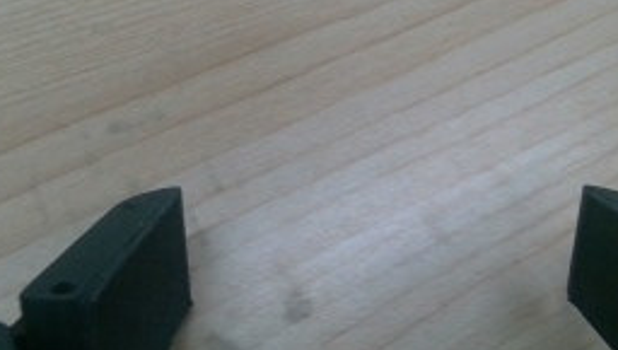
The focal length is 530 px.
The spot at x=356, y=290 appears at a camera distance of 11.0 centimetres.
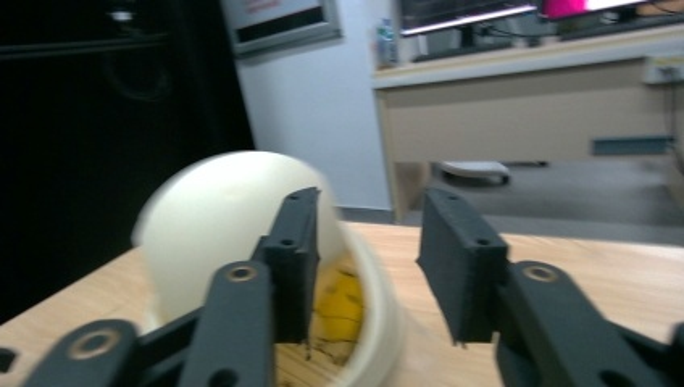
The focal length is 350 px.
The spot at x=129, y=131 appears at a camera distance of 146.3 centimetres.
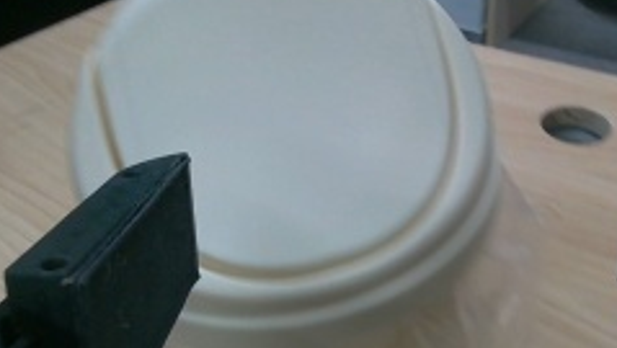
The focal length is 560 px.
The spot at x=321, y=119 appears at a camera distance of 15.4 centimetres.
